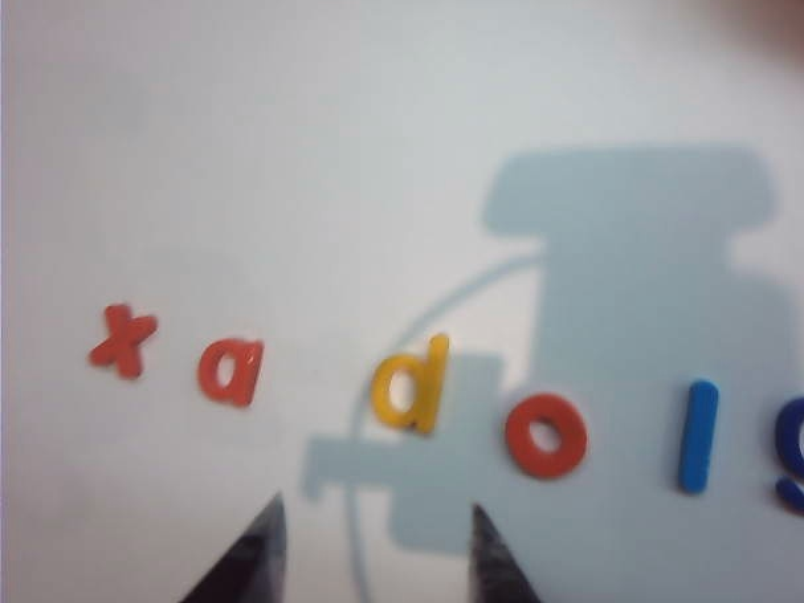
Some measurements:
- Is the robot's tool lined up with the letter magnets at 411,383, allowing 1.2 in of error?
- Nope.
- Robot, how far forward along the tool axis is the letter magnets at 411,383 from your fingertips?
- 92 mm ahead.
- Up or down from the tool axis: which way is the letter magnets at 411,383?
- You'd move down.
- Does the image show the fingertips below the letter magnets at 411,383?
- Yep.
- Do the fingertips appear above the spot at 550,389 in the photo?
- Nope.
